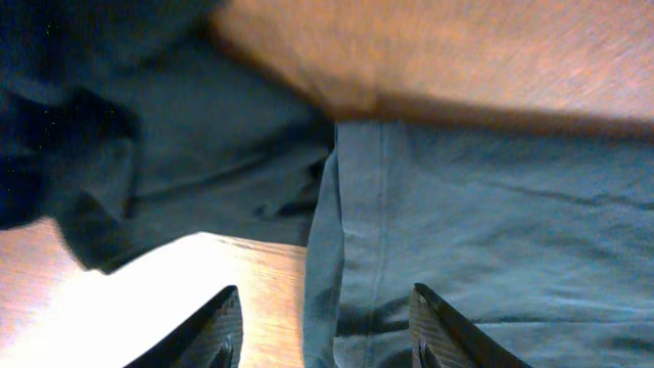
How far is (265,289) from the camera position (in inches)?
9.05

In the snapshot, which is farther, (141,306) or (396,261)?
(141,306)

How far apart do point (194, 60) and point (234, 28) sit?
1.06 inches

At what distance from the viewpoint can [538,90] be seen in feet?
0.521

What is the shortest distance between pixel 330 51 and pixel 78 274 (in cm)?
23.9

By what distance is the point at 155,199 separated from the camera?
181 millimetres

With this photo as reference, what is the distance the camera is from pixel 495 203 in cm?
18.3

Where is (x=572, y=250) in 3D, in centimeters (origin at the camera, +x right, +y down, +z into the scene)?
(14.4, 3.9, 19.3)

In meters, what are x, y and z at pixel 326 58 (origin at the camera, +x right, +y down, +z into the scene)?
(-0.001, -0.061, 0.161)

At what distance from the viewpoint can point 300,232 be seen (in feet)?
0.655

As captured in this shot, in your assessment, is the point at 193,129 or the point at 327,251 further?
the point at 327,251

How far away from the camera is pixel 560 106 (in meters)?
0.161

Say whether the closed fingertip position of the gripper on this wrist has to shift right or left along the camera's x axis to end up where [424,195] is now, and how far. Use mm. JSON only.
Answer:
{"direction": "right", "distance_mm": 53}

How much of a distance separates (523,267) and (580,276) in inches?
1.38

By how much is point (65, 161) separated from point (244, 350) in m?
0.186

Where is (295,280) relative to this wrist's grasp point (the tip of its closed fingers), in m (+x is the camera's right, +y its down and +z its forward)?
(-0.021, 0.031, 0.128)

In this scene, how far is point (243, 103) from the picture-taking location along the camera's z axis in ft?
0.513

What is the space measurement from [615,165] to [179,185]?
22.8cm

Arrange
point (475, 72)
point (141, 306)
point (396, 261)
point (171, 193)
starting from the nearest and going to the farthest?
point (475, 72) < point (171, 193) < point (396, 261) < point (141, 306)

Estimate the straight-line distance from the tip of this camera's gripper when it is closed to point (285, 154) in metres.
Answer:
0.086

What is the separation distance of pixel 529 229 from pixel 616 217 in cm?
4.5

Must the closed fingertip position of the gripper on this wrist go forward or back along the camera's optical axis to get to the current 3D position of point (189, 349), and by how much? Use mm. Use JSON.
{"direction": "back", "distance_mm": 34}

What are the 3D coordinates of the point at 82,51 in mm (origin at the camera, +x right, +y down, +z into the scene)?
(-97, -53, 130)

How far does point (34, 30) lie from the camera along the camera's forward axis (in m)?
0.121

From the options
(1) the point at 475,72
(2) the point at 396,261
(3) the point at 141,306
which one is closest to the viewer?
(1) the point at 475,72

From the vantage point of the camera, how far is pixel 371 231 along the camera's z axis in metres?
0.188

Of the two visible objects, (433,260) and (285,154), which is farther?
(433,260)
